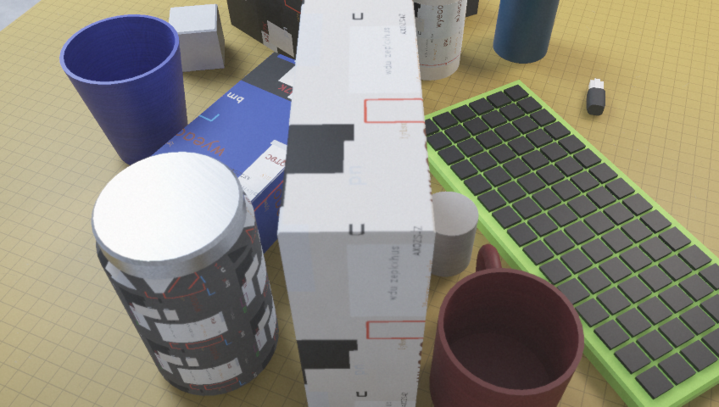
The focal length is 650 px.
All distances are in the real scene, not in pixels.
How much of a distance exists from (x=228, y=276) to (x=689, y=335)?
0.983 feet

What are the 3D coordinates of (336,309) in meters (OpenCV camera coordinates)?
(-0.010, 0.048, 0.292)

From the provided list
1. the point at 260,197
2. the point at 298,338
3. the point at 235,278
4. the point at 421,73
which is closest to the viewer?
the point at 298,338

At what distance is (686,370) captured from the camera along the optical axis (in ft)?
1.334

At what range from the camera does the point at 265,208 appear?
1.526ft

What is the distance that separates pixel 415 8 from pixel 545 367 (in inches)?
12.77

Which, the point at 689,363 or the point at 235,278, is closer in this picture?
the point at 235,278

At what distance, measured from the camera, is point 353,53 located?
1.062 ft

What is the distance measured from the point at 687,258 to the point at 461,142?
0.629ft

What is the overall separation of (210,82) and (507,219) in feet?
1.044

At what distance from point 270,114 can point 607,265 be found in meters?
0.273

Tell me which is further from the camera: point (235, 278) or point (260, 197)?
point (260, 197)

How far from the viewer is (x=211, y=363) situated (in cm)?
38.2

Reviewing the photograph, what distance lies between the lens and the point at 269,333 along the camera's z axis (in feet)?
1.350

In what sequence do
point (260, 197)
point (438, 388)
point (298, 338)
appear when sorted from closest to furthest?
point (298, 338) < point (438, 388) < point (260, 197)

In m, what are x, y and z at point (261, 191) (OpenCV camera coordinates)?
(-0.068, -0.009, 0.451)

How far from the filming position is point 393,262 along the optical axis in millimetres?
264

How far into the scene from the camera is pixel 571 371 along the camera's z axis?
0.344 metres

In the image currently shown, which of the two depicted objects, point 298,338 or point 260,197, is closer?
point 298,338

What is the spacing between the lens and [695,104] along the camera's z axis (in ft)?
1.954

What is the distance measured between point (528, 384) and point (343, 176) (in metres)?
0.226

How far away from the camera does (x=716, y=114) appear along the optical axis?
587 millimetres

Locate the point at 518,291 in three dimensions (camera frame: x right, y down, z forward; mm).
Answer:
(97, 54, 398)
